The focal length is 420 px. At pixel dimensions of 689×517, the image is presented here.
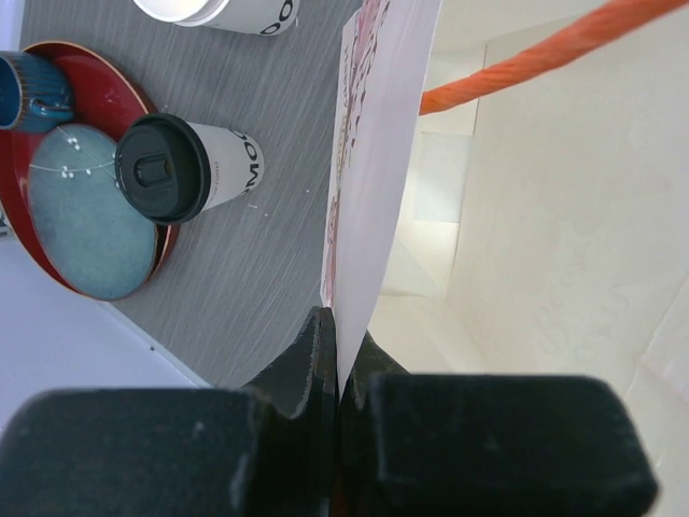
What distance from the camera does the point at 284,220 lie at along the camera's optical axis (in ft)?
1.426

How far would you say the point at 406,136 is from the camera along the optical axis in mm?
88

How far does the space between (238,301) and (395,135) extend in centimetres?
42.1

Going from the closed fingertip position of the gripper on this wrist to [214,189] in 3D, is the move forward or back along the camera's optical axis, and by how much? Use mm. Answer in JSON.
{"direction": "forward", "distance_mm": 196}

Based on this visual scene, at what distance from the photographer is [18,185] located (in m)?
0.565

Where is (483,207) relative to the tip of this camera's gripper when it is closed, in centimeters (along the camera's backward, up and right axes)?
(-22.6, 6.6, 12.6)

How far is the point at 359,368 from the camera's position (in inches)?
3.48

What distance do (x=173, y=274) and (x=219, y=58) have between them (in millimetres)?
252

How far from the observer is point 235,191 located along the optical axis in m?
0.388

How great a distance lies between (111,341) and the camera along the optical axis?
607 millimetres

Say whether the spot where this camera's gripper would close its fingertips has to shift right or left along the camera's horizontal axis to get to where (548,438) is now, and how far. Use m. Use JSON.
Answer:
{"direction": "right", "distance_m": 0.019}

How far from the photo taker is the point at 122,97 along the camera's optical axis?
463 mm

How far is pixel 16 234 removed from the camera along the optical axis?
55.7 centimetres

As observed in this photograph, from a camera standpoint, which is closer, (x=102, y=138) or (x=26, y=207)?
(x=102, y=138)

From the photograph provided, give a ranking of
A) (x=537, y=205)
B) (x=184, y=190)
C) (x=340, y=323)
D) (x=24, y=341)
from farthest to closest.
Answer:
(x=24, y=341) > (x=537, y=205) > (x=184, y=190) > (x=340, y=323)

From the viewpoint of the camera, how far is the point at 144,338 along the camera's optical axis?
573 mm

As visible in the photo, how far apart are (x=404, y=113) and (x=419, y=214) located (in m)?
0.309

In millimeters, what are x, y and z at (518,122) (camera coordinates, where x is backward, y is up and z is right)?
(-340, 112, 140)

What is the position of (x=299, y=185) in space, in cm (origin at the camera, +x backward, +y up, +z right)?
(-41.8, 7.4, -4.5)

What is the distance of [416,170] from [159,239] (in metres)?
0.293

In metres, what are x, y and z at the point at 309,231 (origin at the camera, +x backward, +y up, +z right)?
(-0.427, 0.030, -0.036)

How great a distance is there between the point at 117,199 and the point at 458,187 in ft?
1.265

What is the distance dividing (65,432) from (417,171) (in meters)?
0.371

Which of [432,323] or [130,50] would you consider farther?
[130,50]

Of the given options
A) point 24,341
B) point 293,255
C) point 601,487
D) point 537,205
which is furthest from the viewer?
point 24,341

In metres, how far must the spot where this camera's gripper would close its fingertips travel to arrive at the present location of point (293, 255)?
0.298

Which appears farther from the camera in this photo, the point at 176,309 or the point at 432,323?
the point at 176,309
